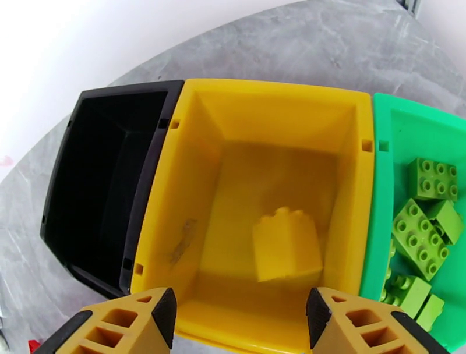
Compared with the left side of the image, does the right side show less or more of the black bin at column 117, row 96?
less
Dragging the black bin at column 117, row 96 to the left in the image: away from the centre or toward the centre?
away from the centre
